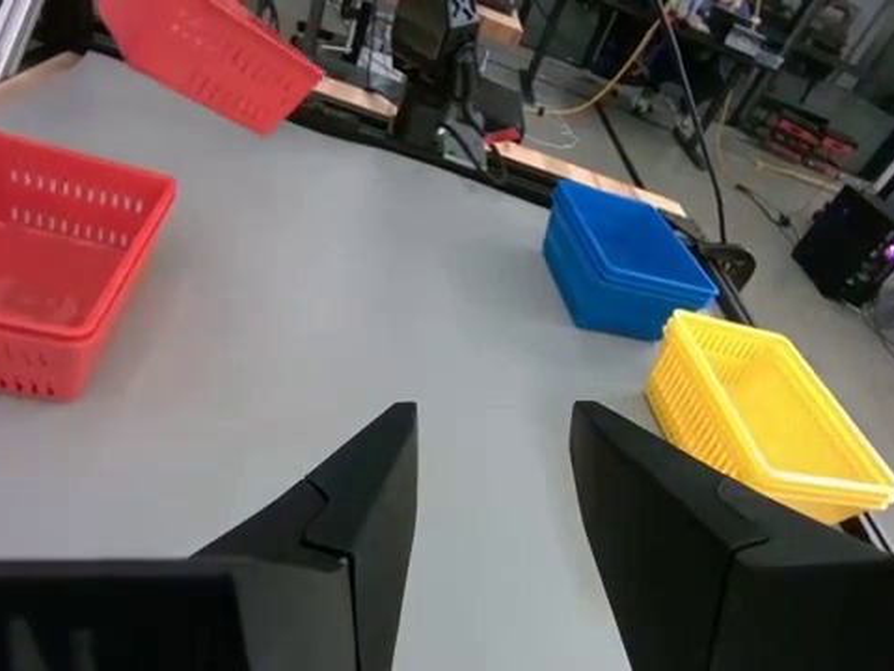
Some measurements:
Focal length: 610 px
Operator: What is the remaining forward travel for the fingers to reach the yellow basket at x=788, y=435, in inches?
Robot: 11.8 in
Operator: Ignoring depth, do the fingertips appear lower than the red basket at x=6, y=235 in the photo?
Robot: yes
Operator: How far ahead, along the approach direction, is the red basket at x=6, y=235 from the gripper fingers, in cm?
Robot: 26.3 cm
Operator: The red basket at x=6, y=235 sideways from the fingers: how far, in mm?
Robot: 279 mm to the left
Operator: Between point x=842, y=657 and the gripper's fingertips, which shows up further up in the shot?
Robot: the gripper's fingertips
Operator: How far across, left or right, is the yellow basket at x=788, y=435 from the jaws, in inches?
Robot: 9.4 in to the right
